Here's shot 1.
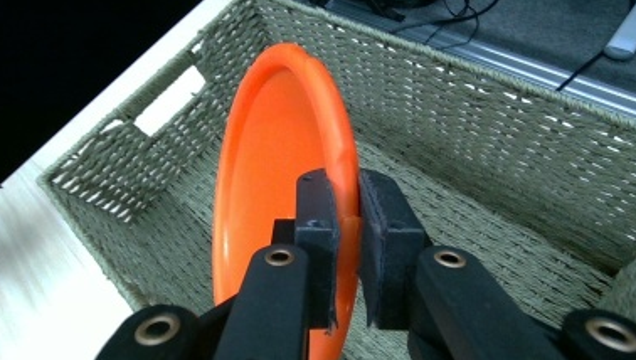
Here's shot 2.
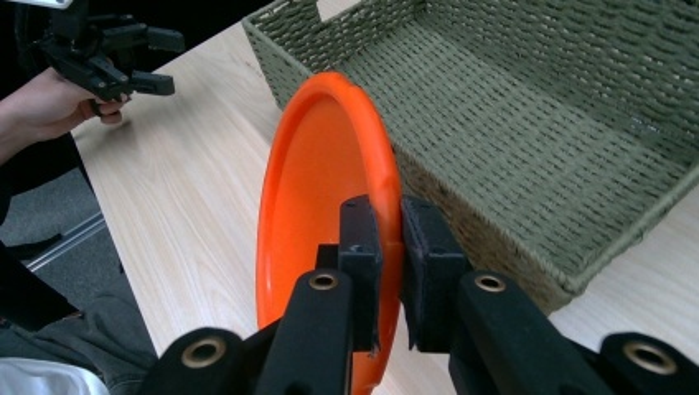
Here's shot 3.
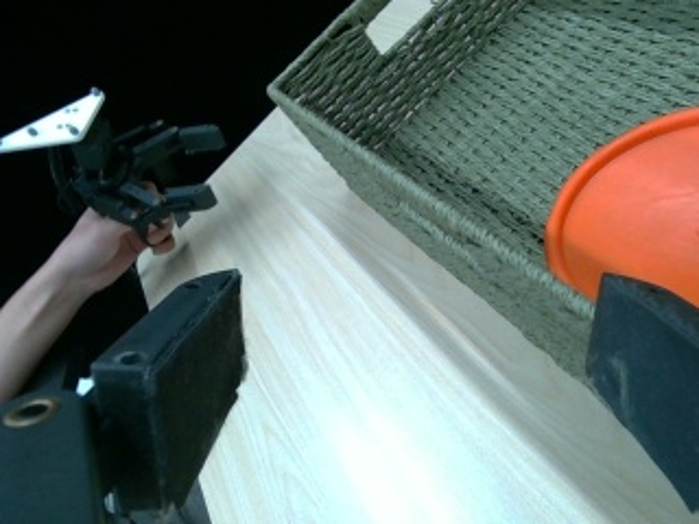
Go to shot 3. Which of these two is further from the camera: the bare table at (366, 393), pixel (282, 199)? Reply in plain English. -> Seen from the camera, of the bare table at (366, 393) and pixel (282, 199) the further one is pixel (282, 199).
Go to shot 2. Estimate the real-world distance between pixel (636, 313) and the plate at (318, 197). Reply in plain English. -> A string stretched from pixel (636, 313) to the plate at (318, 197) would measure 256 millimeters.
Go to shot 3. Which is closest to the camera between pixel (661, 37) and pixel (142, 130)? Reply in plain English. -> Pixel (661, 37) and pixel (142, 130) differ in depth, and the closer of them is pixel (661, 37).
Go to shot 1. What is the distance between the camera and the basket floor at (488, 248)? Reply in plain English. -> The basket floor at (488, 248) appears at a camera distance of 297 millimeters.
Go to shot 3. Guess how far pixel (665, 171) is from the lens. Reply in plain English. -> Seen from the camera, pixel (665, 171) lies at a depth of 256 millimeters.
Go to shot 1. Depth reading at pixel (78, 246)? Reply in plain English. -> From where the picture was taken, pixel (78, 246) is about 404 millimeters away.
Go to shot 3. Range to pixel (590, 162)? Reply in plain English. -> From the lens, pixel (590, 162) is about 279 millimeters away.
